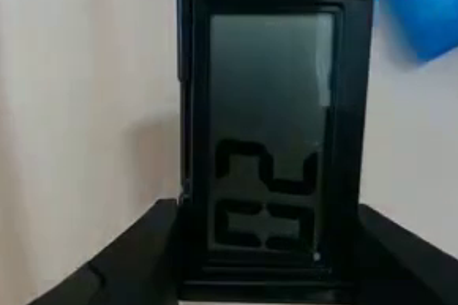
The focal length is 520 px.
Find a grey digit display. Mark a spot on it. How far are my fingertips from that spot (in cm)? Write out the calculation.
Where the fingertips would meet: pixel (266, 224), depth: about 10.9 cm
Grey digit display: pixel (272, 48), depth: about 9.1 cm
Forward = object depth - fingertip depth = 9.1 - 10.9 = -1.8 cm
Right of the fingertips: about -0.1 cm
Down from the fingertips: about -3.4 cm
Straight-line distance = sqrt(forward^2 + right^2 + down^2) = sqrt((-1.8)^2 + (-0.1)^2 + (-3.4)^2) = 3.8 cm
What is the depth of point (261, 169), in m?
0.095
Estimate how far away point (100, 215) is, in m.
0.218
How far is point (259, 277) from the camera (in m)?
0.096
